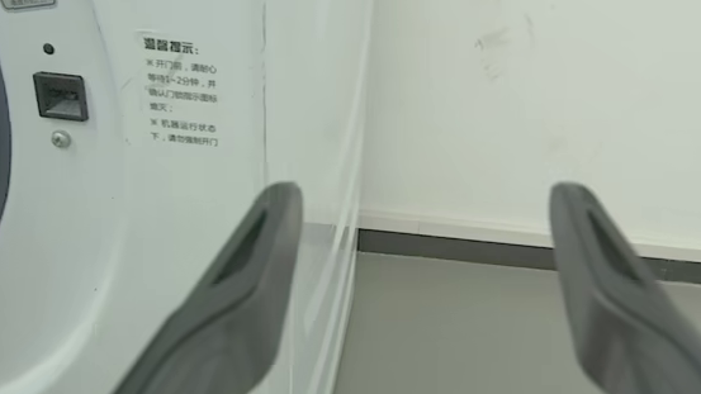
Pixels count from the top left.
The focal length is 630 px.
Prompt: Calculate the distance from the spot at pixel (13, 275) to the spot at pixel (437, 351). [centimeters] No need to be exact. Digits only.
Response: 59

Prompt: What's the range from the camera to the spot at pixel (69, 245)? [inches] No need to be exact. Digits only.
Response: 14

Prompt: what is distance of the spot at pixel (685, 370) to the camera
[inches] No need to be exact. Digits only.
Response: 3

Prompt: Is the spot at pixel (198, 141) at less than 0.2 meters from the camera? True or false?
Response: False

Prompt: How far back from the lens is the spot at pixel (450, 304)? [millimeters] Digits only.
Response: 932

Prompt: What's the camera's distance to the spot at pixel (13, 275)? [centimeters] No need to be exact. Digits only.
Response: 37

